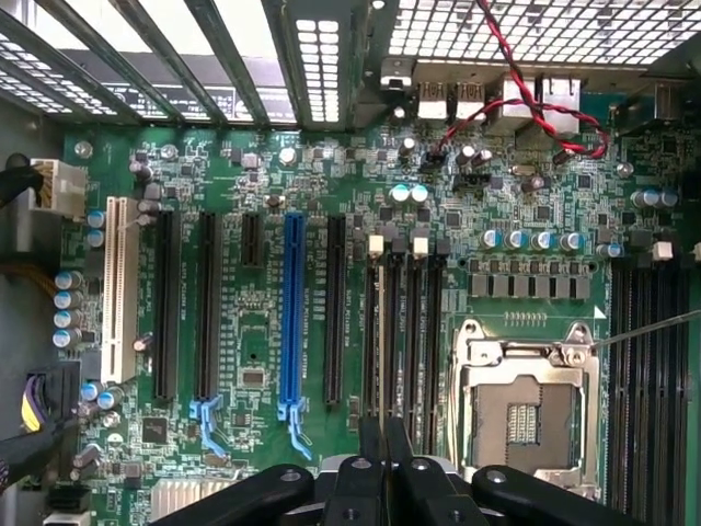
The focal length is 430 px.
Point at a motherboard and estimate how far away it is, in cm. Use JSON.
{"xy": [276, 287], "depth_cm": 21.4}
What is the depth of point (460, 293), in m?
0.216
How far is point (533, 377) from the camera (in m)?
0.213
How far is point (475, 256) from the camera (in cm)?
21.6
